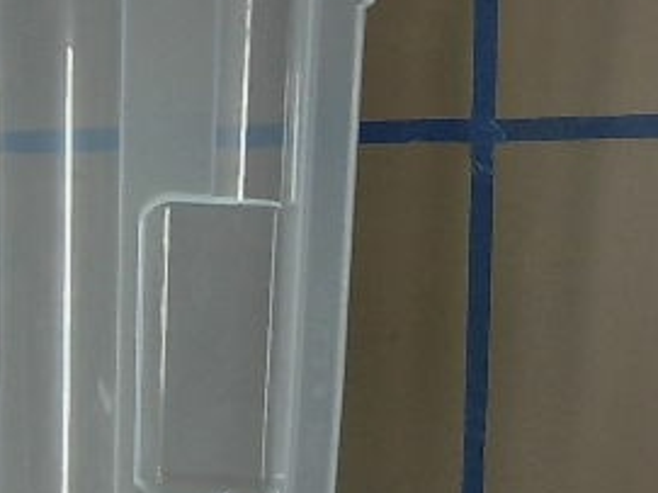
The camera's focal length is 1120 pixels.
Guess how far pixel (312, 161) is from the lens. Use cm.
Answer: 27.5 cm
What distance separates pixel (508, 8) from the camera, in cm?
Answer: 46.6 cm
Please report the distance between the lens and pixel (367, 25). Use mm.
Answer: 463 mm
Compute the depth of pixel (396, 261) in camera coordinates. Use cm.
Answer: 49.5 cm
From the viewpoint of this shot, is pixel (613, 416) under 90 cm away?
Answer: yes
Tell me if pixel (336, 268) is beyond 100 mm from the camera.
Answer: yes
